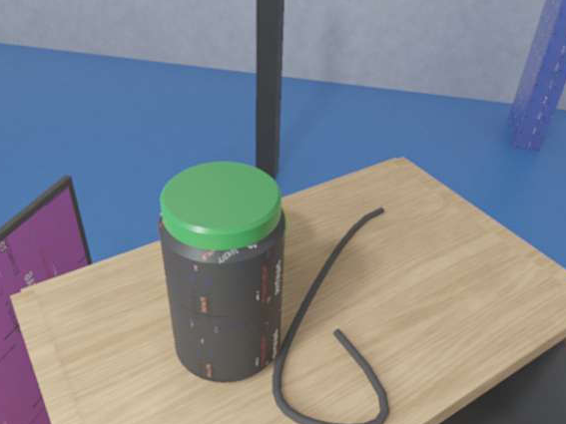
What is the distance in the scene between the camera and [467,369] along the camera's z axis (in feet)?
1.25

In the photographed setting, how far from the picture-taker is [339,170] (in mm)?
2541

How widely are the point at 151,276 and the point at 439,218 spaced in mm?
269

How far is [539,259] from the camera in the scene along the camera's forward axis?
1.552 feet

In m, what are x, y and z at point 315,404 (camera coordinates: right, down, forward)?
(0.022, 0.126, 0.357)

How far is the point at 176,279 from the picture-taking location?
0.32 m

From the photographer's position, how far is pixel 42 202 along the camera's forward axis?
0.58 metres

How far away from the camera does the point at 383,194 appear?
0.54m

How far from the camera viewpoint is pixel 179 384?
36.6 cm

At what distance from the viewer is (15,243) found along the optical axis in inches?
21.91

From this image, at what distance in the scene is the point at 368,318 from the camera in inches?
16.36

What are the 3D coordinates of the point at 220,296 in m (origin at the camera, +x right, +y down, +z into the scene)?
(-0.036, 0.048, 0.310)

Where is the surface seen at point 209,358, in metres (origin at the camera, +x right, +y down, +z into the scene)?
(-0.046, 0.093, 0.347)
